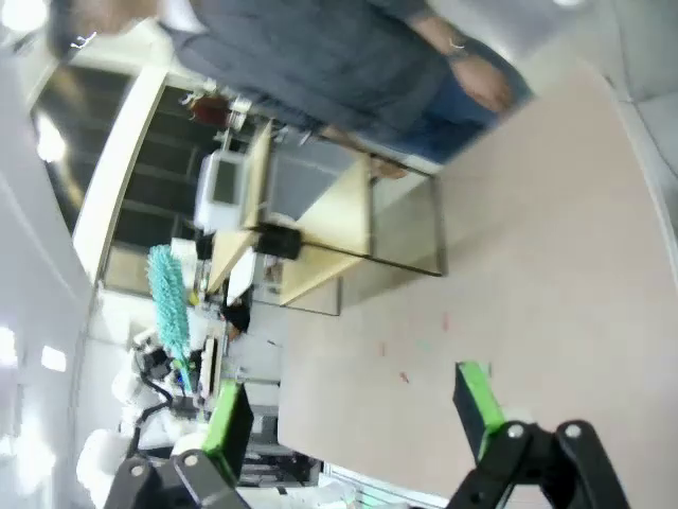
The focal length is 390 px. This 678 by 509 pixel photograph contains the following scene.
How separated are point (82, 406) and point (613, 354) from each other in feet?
16.391

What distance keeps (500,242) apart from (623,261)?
0.647 feet

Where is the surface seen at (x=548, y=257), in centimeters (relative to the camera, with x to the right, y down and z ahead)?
(27.6, -1.2, 44.4)

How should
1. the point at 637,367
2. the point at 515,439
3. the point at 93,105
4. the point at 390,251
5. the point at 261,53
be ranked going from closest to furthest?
the point at 515,439 < the point at 637,367 < the point at 261,53 < the point at 390,251 < the point at 93,105

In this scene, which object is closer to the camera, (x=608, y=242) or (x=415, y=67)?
(x=608, y=242)

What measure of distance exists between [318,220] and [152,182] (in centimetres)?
413.6

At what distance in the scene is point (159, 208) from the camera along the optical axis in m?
4.182

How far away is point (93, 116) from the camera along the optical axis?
3.805 m

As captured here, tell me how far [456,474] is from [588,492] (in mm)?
540

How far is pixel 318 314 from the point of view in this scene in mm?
1057

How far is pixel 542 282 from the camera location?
447 millimetres

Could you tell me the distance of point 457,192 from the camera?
0.620 metres

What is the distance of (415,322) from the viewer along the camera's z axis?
26.49 inches

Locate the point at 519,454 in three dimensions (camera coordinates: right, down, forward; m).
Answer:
(0.046, 0.046, 0.080)

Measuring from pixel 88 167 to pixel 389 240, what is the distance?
4.455m

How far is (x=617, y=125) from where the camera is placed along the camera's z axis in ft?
1.151

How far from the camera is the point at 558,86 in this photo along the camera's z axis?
16.94 inches

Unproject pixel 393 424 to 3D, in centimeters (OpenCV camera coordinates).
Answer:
(11.3, 29.4, 67.4)

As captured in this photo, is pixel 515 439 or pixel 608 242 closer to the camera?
pixel 515 439

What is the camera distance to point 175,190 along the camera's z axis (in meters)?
4.220

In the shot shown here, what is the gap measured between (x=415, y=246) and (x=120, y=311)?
4.350m

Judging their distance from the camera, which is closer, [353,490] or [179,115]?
[353,490]

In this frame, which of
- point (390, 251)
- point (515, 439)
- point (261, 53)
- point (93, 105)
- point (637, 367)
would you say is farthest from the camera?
point (93, 105)
